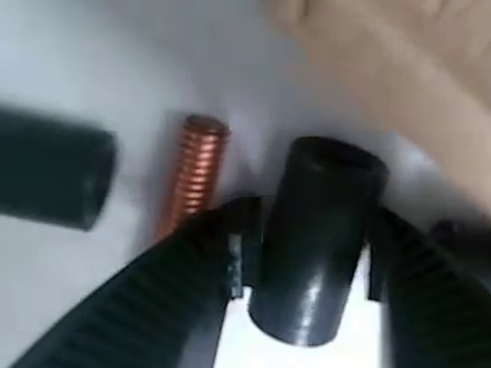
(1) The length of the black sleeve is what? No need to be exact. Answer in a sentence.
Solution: The longest measurement of the black sleeve is around 4 cm.
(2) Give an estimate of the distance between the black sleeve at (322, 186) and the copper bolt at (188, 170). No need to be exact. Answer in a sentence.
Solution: A straight line from the black sleeve to the copper bolt would be 2 cm long.
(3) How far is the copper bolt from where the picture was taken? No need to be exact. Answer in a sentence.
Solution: The camera depth at the copper bolt is 11 cm.
